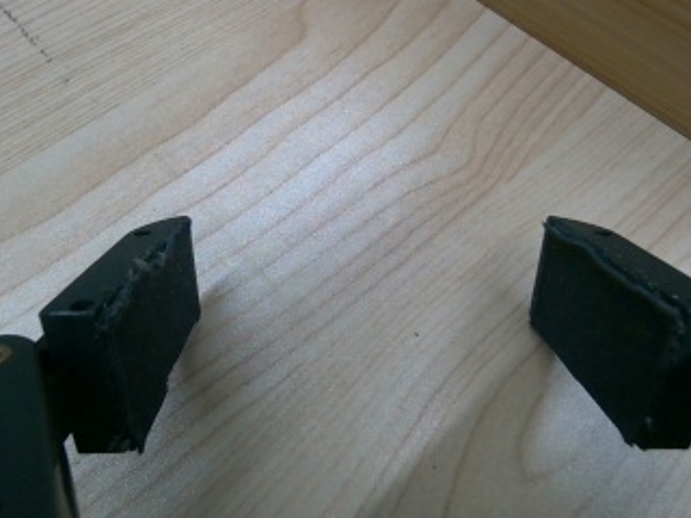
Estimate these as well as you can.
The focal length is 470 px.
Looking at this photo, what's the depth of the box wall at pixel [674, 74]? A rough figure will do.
12 centimetres
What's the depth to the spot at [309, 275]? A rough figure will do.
11 centimetres
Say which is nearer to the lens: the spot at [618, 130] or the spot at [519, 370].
The spot at [519, 370]
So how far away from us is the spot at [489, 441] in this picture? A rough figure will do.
9 centimetres
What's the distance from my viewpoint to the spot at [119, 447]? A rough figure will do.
7 centimetres
